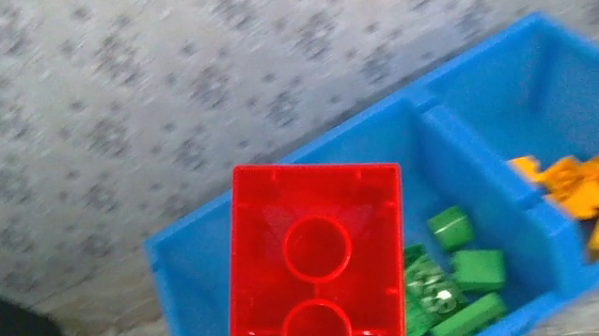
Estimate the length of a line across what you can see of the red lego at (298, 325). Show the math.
Actual size ≈ 2.7 cm
Opposite edges: (231, 325), (403, 325)
Size in the image = 403 − 231 = 172 px
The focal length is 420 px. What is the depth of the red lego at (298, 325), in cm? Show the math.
Depth = focal length × actual size ÷ size in the image = 420 × 2.7 ÷ 172 = 6.6 cm
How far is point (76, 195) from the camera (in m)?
0.465
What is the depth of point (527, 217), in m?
0.318
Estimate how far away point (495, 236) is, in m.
0.387
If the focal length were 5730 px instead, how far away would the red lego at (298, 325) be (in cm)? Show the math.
Depth = focal length × actual size ÷ size in the image = 5730 × 2.7 ÷ 172 = 89.9 cm
